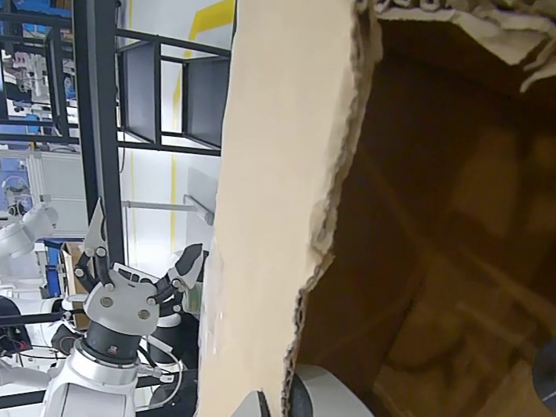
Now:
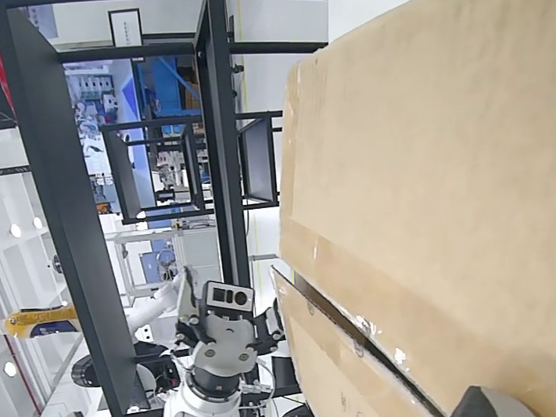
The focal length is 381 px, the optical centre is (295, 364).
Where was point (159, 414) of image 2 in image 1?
out of view
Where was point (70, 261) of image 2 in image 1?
out of view
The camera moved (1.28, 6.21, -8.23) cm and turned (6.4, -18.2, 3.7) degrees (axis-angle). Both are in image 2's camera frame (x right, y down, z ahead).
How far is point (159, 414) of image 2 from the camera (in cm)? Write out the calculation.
In image 1: out of view, so can't triangulate
Depth by eye ≈ 88.3 cm
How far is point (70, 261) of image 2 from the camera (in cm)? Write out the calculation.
In image 1: out of view, so can't triangulate
Depth by eye ≈ 68.8 cm
